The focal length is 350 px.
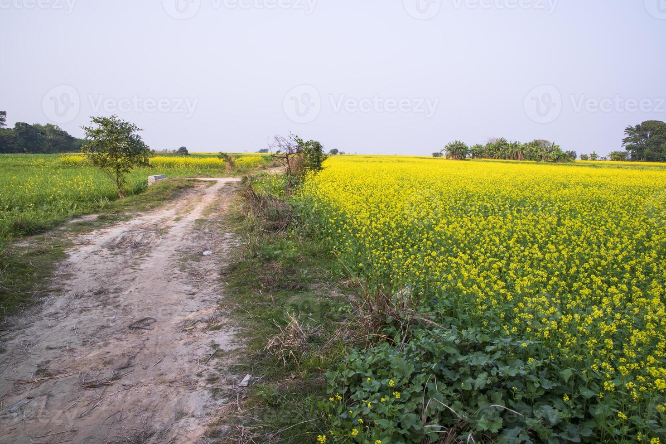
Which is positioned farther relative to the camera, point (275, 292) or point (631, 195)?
point (631, 195)

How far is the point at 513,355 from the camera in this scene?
9.71 feet

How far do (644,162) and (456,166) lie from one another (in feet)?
82.9

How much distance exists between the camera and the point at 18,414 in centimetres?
278

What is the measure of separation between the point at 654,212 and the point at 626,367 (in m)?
8.53

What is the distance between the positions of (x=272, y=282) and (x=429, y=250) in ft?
9.22

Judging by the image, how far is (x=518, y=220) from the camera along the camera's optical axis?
779cm

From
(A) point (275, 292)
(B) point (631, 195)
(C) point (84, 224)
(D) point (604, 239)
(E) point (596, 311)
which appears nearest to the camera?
(E) point (596, 311)

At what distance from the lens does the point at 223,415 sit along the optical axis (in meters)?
2.88

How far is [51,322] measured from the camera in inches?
164

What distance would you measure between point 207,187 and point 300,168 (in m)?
4.10

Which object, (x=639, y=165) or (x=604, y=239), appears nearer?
(x=604, y=239)

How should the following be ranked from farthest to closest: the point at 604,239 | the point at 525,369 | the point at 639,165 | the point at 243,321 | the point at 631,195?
the point at 639,165 > the point at 631,195 > the point at 604,239 > the point at 243,321 > the point at 525,369

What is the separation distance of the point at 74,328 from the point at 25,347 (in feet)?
1.54

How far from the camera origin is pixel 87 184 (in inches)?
508

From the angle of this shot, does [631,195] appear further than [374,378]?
Yes

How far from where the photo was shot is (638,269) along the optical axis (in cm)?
525

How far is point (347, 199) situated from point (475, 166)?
66.3ft

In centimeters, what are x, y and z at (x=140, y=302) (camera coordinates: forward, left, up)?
(475, 263, -110)

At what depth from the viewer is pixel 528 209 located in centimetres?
943

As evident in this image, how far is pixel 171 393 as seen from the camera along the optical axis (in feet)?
10.1

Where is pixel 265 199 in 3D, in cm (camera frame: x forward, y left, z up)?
(945, 183, 62)

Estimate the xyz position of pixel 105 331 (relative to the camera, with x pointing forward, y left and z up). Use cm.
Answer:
(405, 266, -128)
